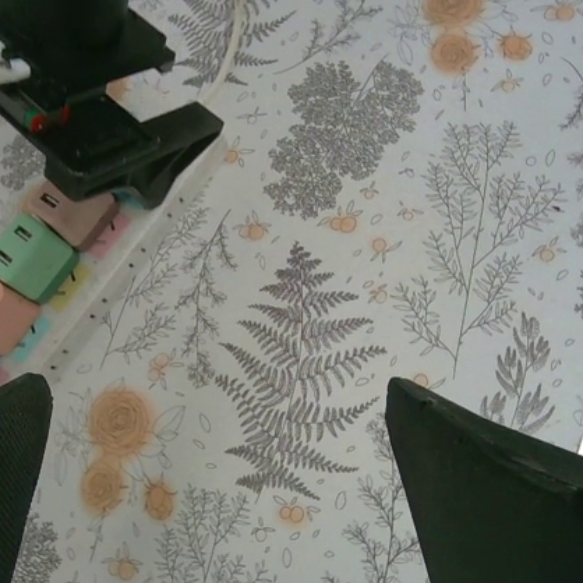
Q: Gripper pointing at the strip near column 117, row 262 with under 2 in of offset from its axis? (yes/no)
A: no
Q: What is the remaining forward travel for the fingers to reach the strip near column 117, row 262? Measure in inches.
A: 6.9
